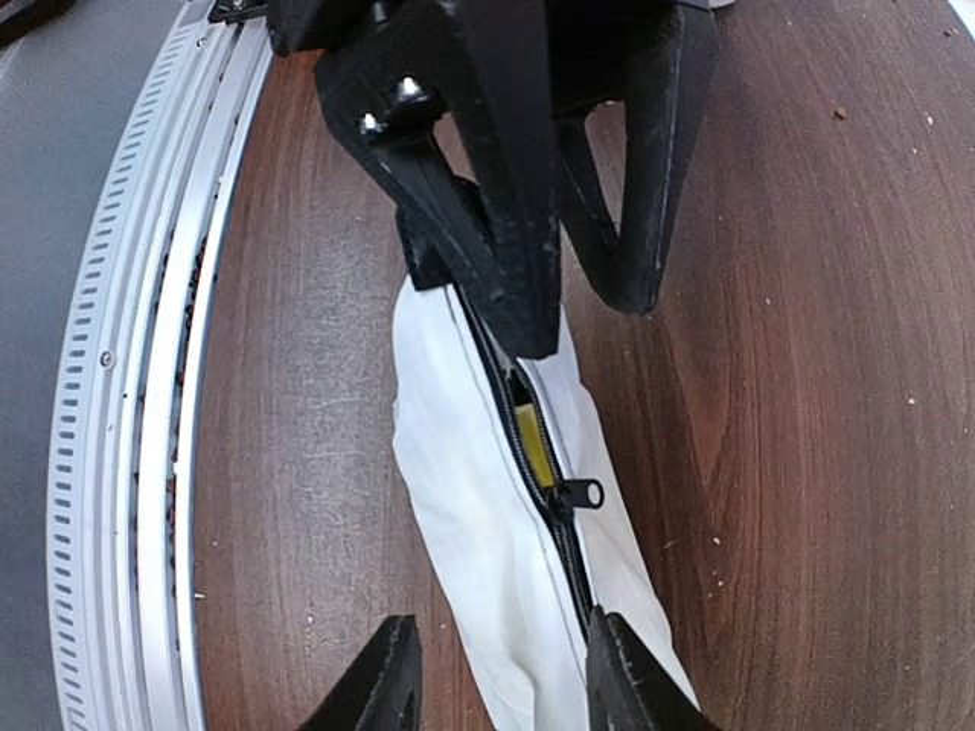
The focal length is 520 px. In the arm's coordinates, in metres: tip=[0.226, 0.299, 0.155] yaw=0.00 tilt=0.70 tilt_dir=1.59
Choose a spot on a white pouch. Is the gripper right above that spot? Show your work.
White pouch: pixel (526, 559)
Spot straight below the gripper: (505, 609)
Gap right in the picture ~ 0.005 m
Gap up in the picture ~ 0.014 m
Picture right, in the arm's axes = (cos(yaw), sin(yaw)) = (cos(0.00), sin(0.00)) = (1.000, 0.000)
Picture up, in the arm's axes = (-sin(yaw), cos(yaw)) = (0.000, 1.000)
Move = gap right * picture right + gap up * picture up = 0.005 * (1.000, 0.000) + 0.014 * (0.000, 1.000) = (0.005, 0.014) m
Goal = tip + move = (0.226, 0.299) + (0.005, 0.014) = (0.231, 0.313) m
Length of the move = sqrt(0.005**2 + 0.014**2) = 0.015 m
Lined up (within 0.02 m)? 0.015 < 0.02, so yes
